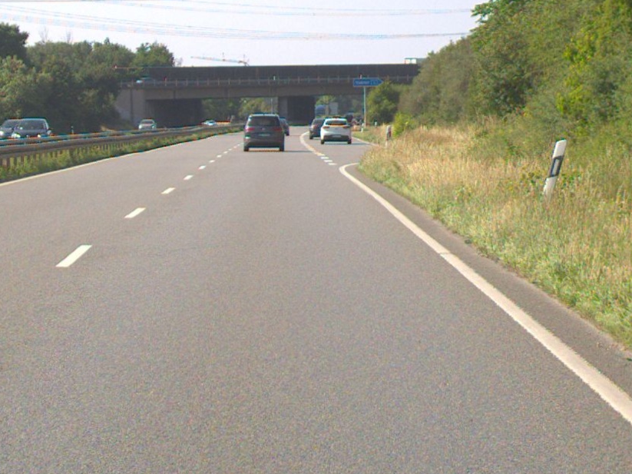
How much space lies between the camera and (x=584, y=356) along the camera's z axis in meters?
16.1

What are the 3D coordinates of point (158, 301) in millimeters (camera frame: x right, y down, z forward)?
(-1215, 495, 20311)

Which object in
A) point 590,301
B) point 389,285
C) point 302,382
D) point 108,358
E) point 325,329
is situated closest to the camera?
point 302,382

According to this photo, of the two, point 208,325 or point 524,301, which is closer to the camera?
point 208,325

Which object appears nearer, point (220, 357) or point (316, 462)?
point (316, 462)

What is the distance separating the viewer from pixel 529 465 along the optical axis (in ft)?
36.9

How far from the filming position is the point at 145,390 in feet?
46.1

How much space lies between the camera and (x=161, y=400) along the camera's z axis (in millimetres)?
13623

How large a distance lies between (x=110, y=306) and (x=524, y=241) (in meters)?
7.02

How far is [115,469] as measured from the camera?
11053 mm

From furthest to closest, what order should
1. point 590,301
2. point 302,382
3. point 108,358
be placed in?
1. point 590,301
2. point 108,358
3. point 302,382

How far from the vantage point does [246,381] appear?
1460 cm

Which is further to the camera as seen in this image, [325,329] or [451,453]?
[325,329]

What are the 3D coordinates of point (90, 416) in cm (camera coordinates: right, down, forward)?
(-110, 87, 1289)

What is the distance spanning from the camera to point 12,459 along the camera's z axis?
11349mm

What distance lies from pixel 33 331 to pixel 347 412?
4.94 metres

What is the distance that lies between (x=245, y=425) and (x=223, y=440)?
0.45 meters

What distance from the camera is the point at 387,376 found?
48.8ft

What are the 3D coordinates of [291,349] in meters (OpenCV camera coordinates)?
(-0.15, 0.70, 16.51)

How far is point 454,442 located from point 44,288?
33.7ft

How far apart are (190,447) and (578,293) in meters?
9.55

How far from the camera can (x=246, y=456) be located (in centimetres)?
1146

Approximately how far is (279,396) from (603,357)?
293cm
